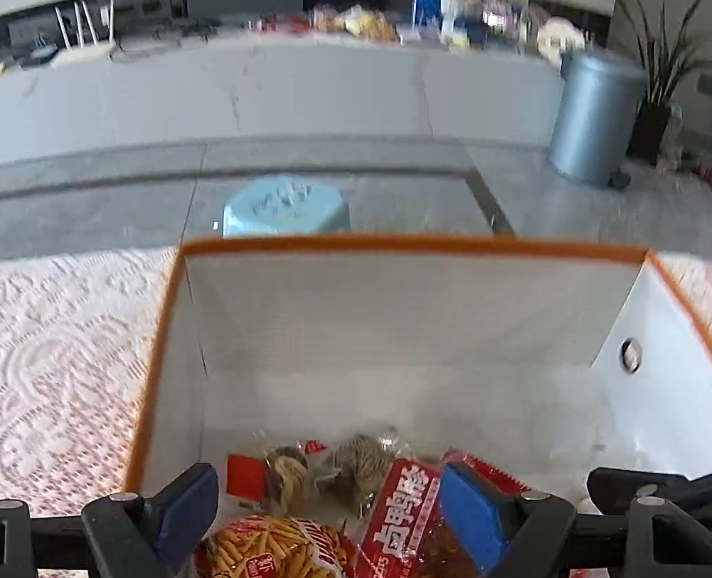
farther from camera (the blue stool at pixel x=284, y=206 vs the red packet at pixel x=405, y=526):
blue stool
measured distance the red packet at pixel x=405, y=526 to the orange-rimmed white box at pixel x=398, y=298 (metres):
0.135
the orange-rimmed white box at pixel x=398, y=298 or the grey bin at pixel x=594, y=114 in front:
orange-rimmed white box
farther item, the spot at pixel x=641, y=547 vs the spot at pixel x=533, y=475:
spot at pixel x=533, y=475
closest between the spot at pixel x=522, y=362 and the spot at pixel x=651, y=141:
spot at pixel x=522, y=362
